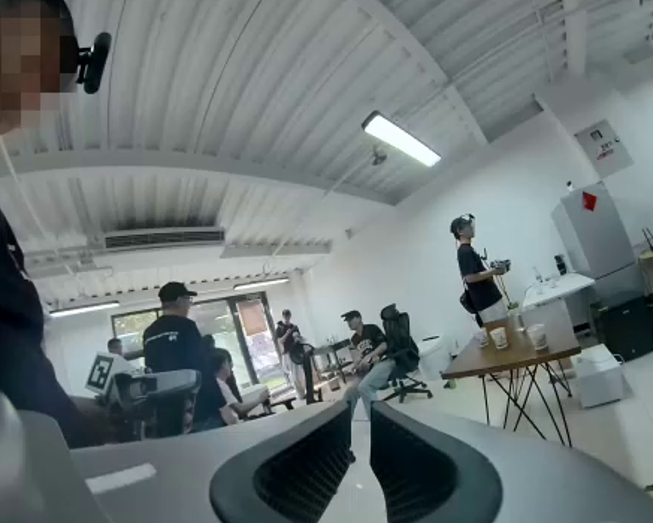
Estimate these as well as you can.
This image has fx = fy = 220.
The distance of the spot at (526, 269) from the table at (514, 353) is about 7.1 feet.
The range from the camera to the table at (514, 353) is 2.3 feet.
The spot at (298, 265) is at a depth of 18.2 feet.
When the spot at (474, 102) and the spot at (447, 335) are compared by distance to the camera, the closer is the spot at (474, 102).
